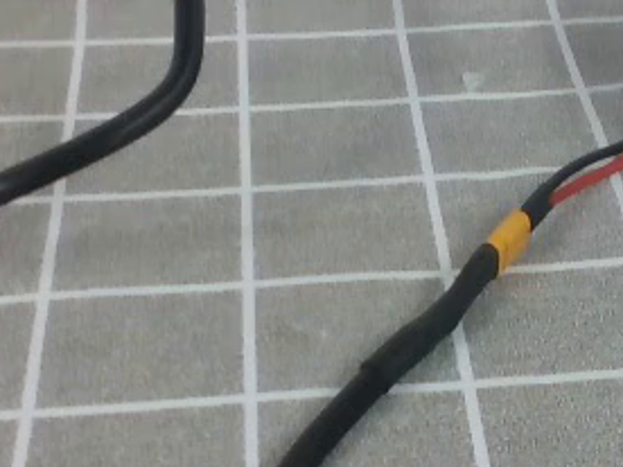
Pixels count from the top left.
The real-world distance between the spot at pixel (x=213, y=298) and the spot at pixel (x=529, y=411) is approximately 3.3 inches.
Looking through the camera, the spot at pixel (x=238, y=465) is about 11.3 inches away.
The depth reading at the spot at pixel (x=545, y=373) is 11.9 inches.
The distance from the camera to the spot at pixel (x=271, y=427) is 11.6 inches.
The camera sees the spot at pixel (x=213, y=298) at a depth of 13.1 inches.
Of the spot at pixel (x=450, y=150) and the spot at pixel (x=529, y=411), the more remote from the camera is the spot at pixel (x=450, y=150).
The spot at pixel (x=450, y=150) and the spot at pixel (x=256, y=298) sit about 3.1 inches from each other.
